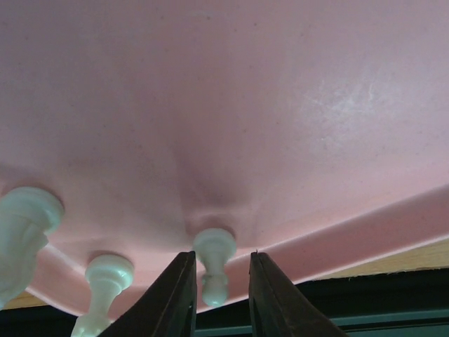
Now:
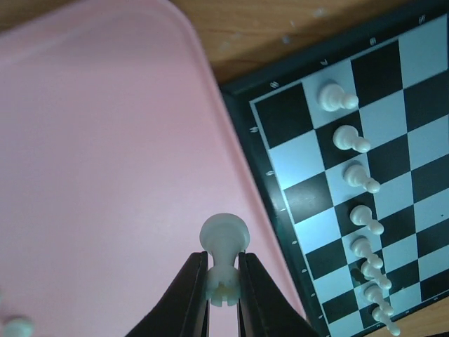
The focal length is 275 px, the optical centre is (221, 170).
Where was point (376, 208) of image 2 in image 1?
out of view
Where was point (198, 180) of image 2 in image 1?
out of view
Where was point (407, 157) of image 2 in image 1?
out of view
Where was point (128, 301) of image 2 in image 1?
out of view
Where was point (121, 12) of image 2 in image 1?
out of view
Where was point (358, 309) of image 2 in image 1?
out of view
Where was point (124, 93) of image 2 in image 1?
out of view
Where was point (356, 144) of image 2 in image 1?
out of view
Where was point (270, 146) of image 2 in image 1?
out of view
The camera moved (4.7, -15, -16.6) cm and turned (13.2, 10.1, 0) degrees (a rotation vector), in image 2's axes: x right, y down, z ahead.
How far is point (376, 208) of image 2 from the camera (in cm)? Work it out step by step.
Same point in image 1: out of view, so can't triangulate
Depth: about 20.7 cm
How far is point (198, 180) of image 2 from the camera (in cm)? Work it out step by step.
Same point in image 1: out of view, so can't triangulate
Depth: about 18.6 cm
